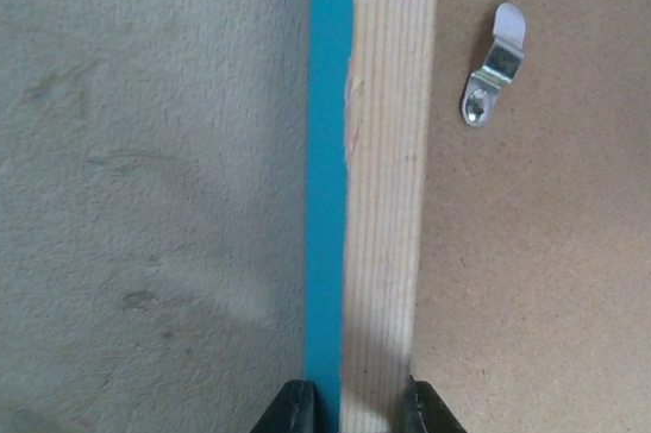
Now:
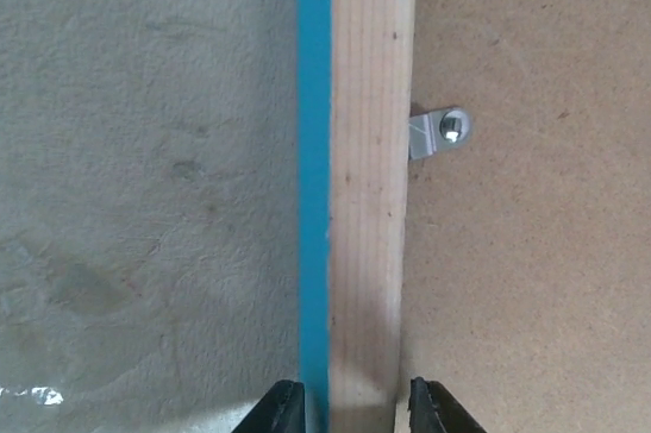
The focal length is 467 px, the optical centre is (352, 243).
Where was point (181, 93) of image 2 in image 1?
[129, 224]
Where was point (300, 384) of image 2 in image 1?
on the gripper
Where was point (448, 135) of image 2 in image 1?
moved
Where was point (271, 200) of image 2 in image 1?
[230, 319]
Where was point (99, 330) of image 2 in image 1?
out of view
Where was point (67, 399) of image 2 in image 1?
out of view
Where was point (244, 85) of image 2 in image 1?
[196, 209]
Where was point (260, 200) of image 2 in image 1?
[218, 320]
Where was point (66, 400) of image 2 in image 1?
out of view
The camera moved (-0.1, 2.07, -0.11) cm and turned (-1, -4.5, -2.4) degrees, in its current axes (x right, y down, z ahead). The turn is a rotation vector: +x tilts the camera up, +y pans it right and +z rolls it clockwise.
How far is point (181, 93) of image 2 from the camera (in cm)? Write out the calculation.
Match in image 1: (129, 224)
Lens distortion: small
Corrected for the turn = (129, 224) rotated by (1, 4.5, 2.4) degrees = (173, 208)
Shift in y = 208 - 93 = 115 px
Pixels from centre = 208 - 243 = -35 px
Depth = (focal length × move down - pixels from centre × move ahead) / shift = (467 × 2.07 - (-35) × (-0.11)) / 115 = (966.69 - 3.85) / 115 = 962.84 / 115 = 8.4 cm
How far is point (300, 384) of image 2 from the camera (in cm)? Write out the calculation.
Match in image 1: it moves with the camera, so can't triangulate
Estimated depth ≈ 9.2 cm
